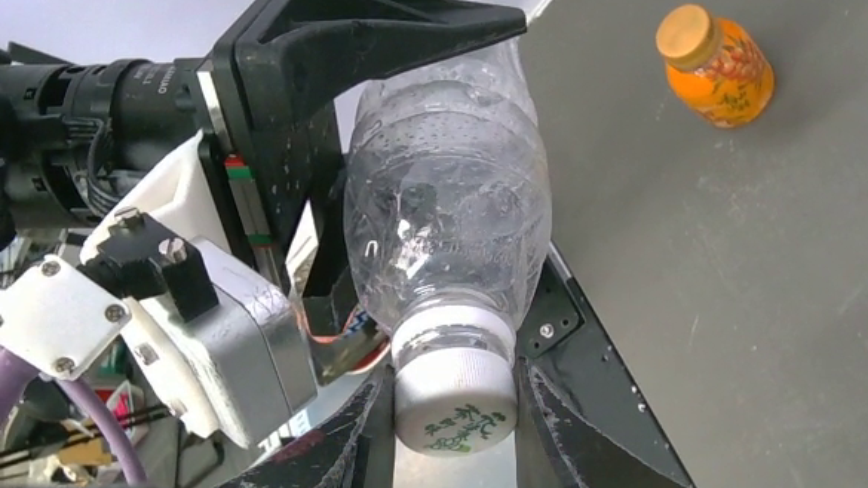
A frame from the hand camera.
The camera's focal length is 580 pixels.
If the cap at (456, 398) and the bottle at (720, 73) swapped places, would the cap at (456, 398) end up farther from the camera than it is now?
yes
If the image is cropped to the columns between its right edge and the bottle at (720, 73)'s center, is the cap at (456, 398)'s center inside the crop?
no
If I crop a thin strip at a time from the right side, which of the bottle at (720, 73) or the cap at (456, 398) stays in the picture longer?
the cap
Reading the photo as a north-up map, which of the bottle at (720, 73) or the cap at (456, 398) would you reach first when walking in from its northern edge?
the bottle
